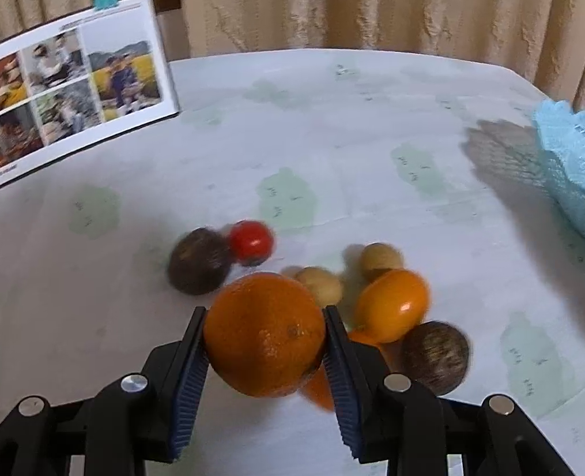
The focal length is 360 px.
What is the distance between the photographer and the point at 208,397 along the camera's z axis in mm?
164

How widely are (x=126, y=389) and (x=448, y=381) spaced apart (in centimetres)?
14.4

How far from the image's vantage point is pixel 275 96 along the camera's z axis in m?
0.386

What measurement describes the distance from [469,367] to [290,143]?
0.781ft

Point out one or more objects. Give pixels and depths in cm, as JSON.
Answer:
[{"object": "red tomato", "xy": [251, 242], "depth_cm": 21.1}, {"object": "brown fruit", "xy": [435, 357], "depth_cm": 15.4}, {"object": "photo card", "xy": [38, 104], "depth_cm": 27.0}, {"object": "orange fruit", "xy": [391, 306], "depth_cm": 16.9}, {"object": "dark round fruit", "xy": [199, 260], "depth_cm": 19.6}]

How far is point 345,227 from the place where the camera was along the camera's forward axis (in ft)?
0.814

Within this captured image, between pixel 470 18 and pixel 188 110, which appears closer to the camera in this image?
pixel 188 110

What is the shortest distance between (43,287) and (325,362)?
206 millimetres

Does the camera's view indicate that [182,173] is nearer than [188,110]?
Yes

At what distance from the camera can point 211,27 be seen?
1.936 ft

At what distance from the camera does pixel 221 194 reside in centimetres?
27.0

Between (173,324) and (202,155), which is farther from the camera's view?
(202,155)

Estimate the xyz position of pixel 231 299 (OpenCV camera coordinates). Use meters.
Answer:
(-0.018, 0.018, 0.102)

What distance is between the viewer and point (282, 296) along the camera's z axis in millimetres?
103

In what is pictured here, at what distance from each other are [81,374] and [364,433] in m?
0.168

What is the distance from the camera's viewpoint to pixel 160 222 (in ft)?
0.810

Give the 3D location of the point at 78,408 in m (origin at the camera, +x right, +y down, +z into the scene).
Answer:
(-0.053, 0.044, 0.070)

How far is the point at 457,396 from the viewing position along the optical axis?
0.541ft
